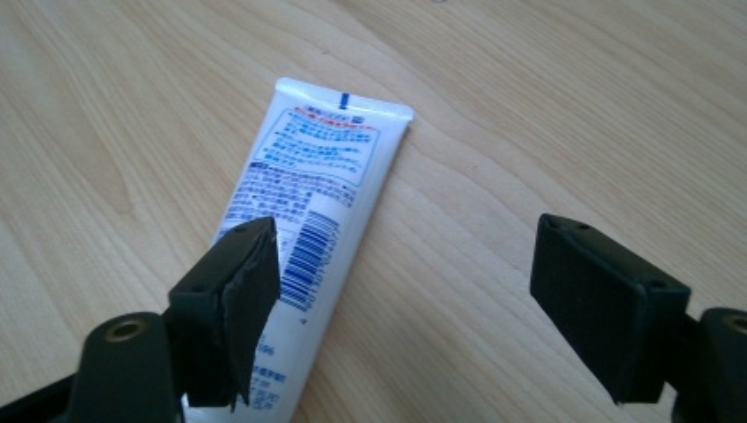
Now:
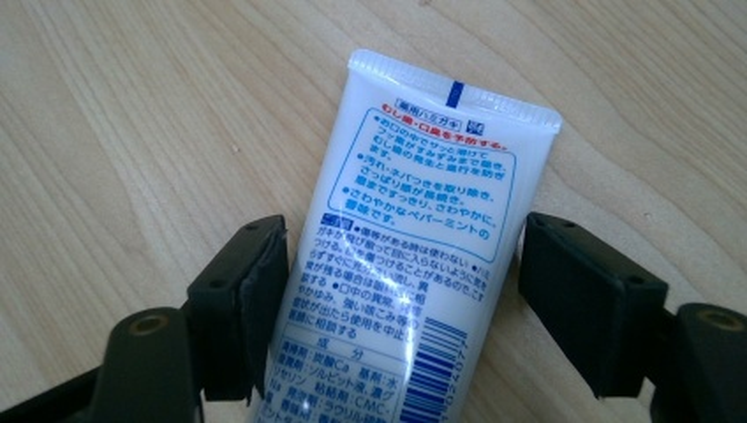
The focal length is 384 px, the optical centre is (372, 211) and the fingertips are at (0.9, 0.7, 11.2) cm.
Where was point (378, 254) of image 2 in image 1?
[282, 180]
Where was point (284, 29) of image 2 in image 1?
[233, 72]
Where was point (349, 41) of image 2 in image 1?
[275, 76]
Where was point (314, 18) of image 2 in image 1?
[253, 64]
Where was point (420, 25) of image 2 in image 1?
[322, 65]
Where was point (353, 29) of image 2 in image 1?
[278, 69]
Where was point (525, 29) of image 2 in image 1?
[391, 63]
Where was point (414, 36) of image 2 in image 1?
[318, 71]
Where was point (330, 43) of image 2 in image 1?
[263, 78]
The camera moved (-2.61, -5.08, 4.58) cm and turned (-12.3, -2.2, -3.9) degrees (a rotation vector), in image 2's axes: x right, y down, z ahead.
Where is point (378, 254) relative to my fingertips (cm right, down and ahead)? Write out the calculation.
Match in image 1: (282, 180)
Lens distortion: small
With the camera's turn undone = (282, 180) rotated by (12.3, 2.2, 3.9) degrees = (299, 89)
Disparity in y = 89 - 254 = -165 px
Pixels from centre = 89 - 211 = -122 px
Depth = (focal length * move down - pixels from centre * move ahead) / disparity = (384 * (-5.08) - (-122) * 4.58) / (-165) = (-1950.72 - (-558.76)) / (-165) = -1391.96 / (-165) = 8.4 cm
Right of the camera = (x - centre x) * depth / focal length = (378 - 372) * 8.4 / 384 = 0.1 cm
Down from the camera = (y - centre y) * depth / focal length = (254 - 211) * 8.4 / 384 = 0.9 cm
From the fingertips = (right, down, depth) - fingertips = (0.1, 0.9, 8.4) - (0.9, 0.7, 11.2) = (-0.8, 0.2, -2.8) cm
If I closed now, would that point be between the fingertips? maybe
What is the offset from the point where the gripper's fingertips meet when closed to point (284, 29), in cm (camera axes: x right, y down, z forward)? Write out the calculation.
Match in image 1: (233, 72)
Lens distortion: small
With the camera's turn undone = (233, 72) rotated by (12.3, 2.2, 3.9) degrees = (249, -38)
Disparity in y = -38 - 29 = -67 px
Pixels from centre = -38 - 211 = -249 px
Depth = (focal length * move down - pixels from centre * move ahead) / disparity = (384 * (-5.08) - (-249) * 4.58) / (-67) = (-1950.72 - (-1140.42)) / (-67) = -810.3 / (-67) = 12.1 cm
Right of the camera = (x - centre x) * depth / focal length = (284 - 372) * 12.1 / 384 = -2.8 cm
Down from the camera = (y - centre y) * depth / focal length = (29 - 211) * 12.1 / 384 = -5.7 cm
From the fingertips = (right, down, depth) - fingertips = (-2.8, -5.7, 12.1) - (0.9, 0.7, 11.2) = (-3.7, -6.4, 0.9) cm
If I closed now, would that point be between the fingertips? no
